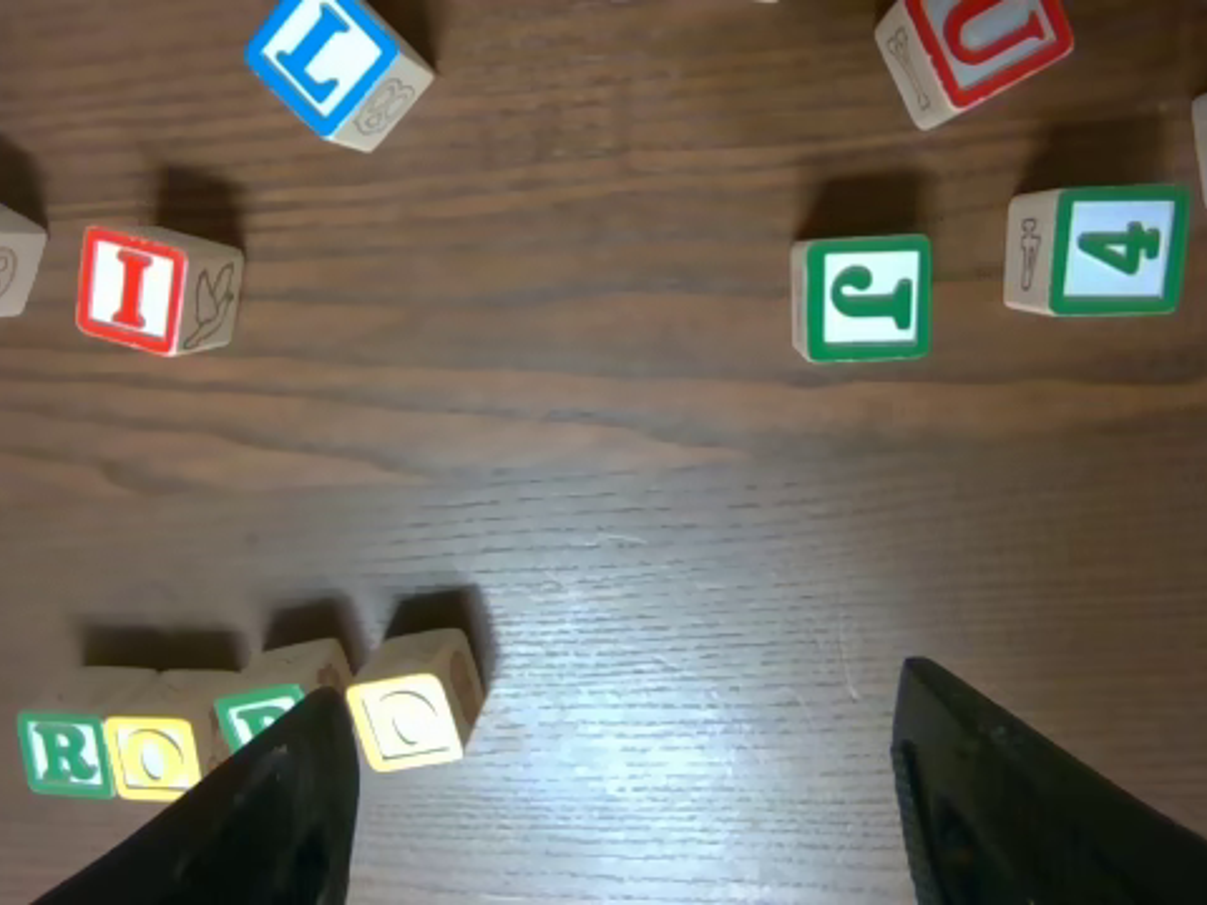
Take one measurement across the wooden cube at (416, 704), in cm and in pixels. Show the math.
Real size ~ 4.0 cm
Edges: (404, 636), (428, 765)
Apparent size = sqrt((428 - 404)**2 + (765 - 636)**2) = 131 px
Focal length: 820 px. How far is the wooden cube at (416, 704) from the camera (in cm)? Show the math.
Depth = focal length * real size / apparent size = 820 * 4.0 / 131 = 25.0 cm
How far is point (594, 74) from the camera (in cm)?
22.4
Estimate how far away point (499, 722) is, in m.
0.274
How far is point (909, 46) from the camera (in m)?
0.195
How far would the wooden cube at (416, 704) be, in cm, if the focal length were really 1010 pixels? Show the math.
Depth = focal length * real size / apparent size = 1010 * 4.0 / 131 = 30.8 cm
